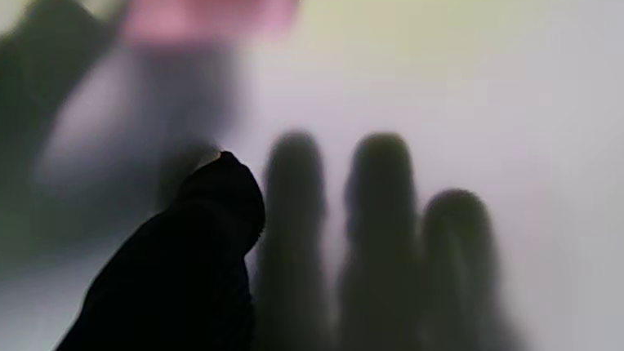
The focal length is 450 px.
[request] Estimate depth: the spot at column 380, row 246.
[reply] 10.6 cm
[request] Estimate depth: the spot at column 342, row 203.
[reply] 10.7 cm
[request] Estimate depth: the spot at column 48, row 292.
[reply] 10.4 cm
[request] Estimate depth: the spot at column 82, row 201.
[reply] 10.8 cm
